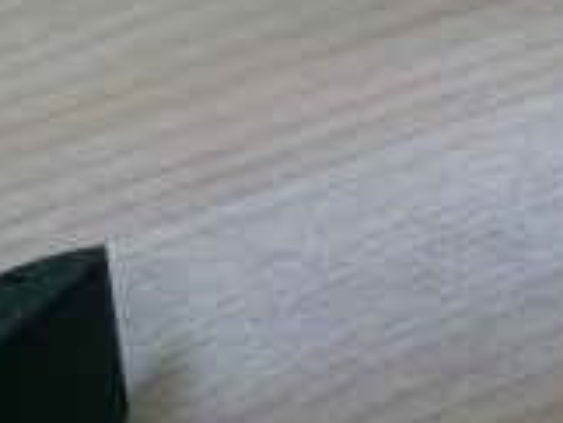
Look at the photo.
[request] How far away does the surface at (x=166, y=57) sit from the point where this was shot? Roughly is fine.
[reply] approximately 0.14 m
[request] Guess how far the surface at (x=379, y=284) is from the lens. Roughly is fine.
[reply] approximately 0.12 m
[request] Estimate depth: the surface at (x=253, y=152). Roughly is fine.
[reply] approximately 0.13 m
